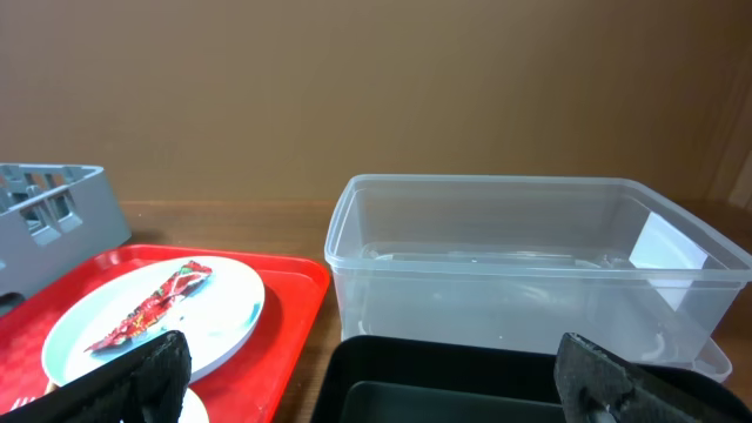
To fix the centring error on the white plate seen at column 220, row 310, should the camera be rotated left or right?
Left.
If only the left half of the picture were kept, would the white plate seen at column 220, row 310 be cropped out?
No.
